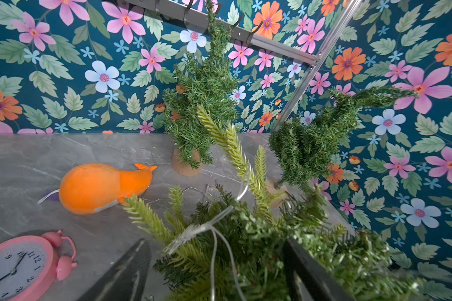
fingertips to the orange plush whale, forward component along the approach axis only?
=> 234 mm.
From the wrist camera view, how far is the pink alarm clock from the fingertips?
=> 410 mm.
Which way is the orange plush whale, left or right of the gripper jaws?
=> Left.
